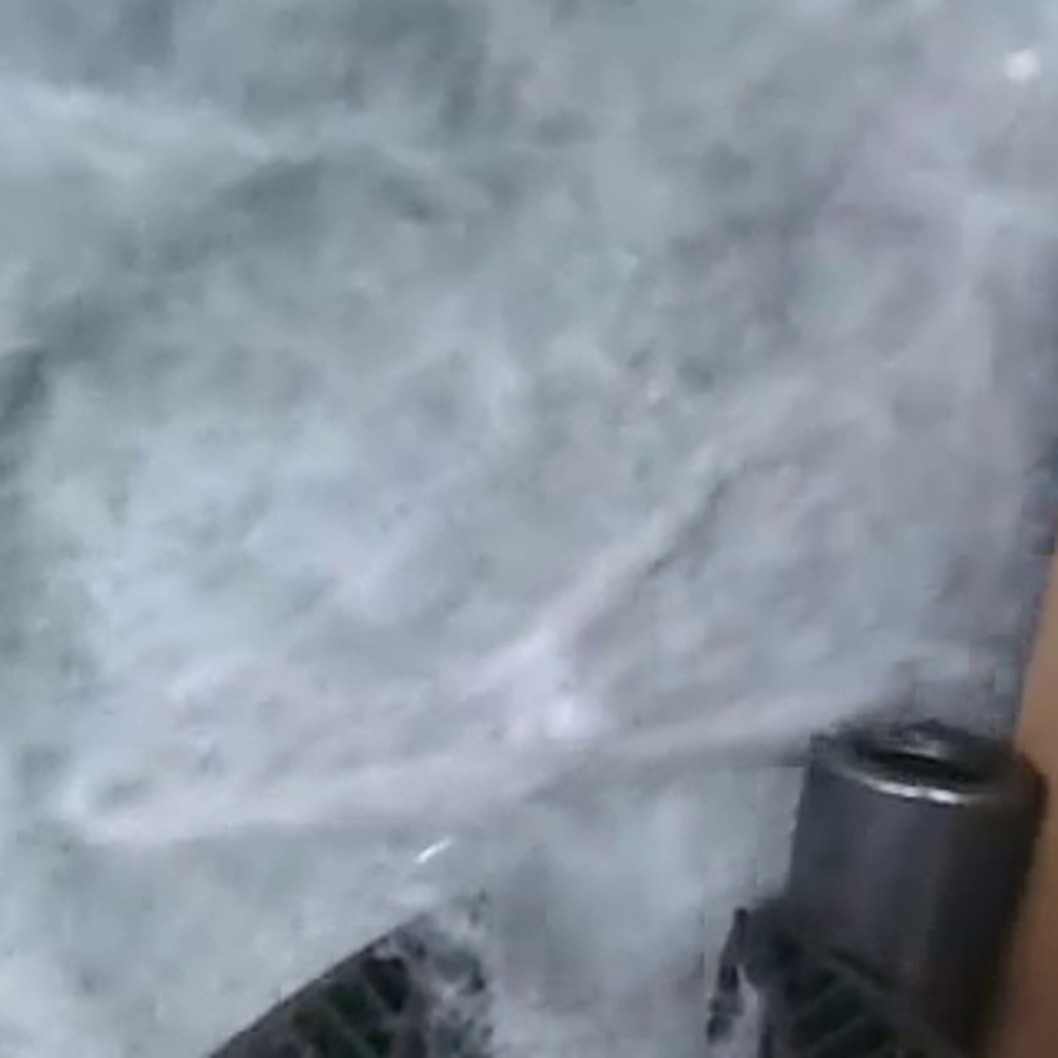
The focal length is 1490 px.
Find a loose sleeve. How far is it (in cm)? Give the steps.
Position in the image: (914, 851)
Edges: (796, 846), (1020, 904)
Span in the image = √((1020 − 796)² + (904 − 846)²) = 231 px
Real span ≈ 2.0 cm
Distance from the camera = focal length × real span / span in the image = 1490 × 2.0 / 231 = 12.9 cm
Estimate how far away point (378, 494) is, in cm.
11.7
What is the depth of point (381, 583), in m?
0.119
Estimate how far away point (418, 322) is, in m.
0.114
